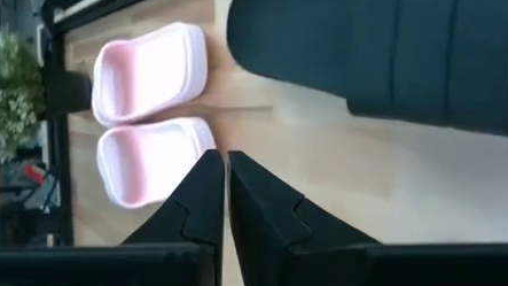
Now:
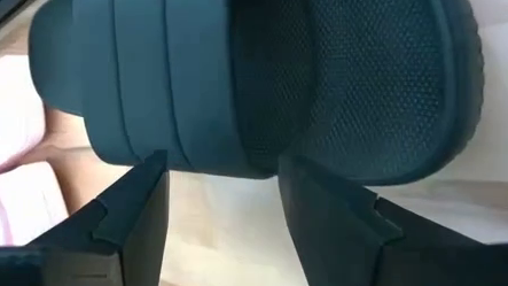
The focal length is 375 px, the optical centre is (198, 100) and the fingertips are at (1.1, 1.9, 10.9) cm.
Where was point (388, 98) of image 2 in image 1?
out of view
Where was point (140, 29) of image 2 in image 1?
[427, 16]
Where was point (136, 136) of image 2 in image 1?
[403, 94]
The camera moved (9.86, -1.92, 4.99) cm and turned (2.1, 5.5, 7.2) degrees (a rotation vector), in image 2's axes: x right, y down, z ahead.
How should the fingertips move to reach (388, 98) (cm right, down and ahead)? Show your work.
In image 1: out of view, so can't triangulate
Depth by eye: about 9.7 cm
Right of the camera = (x - centre x) * depth / focal length = (388 - 198) * 9.7 / 375 = 4.9 cm
Down from the camera = (y - centre y) * depth / focal length = (98 - 100) * 9.7 / 375 = -0.1 cm
From the fingertips = (right, down, depth) - fingertips = (4.9, -0.1, 9.7) - (1.1, 1.9, 10.9) = (3.8, -2.0, -1.2) cm
Between the fingers? no
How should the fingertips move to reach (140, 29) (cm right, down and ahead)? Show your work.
In image 1: (427, 16)
Lens distortion: small
Corrected for the turn = (427, 16) rotated by (-2.1, -5.5, -7.2) degrees = (368, 10)
Disparity in x = 368 - 140 = 228 px
Pixels from centre = 368 - 198 = 170 px
Depth = (focal length * move right - pixels from centre * move ahead) / disparity = (375 * 9.86 - 170 * 4.99) / 228 = (3697.5 - 848.3) / 228 = 2849.2 / 228 = 12.5 cm
Right of the camera = (x - centre x) * depth / focal length = (140 - 198) * 12.5 / 375 = -1.9 cm
Down from the camera = (y - centre y) * depth / focal length = (29 - 100) * 12.5 / 375 = -2.4 cm
From the fingertips = (right, down, depth) - fingertips = (-1.9, -2.4, 12.5) - (1.1, 1.9, 10.9) = (-3.0, -4.3, 1.6) cm
Between the fingers? no
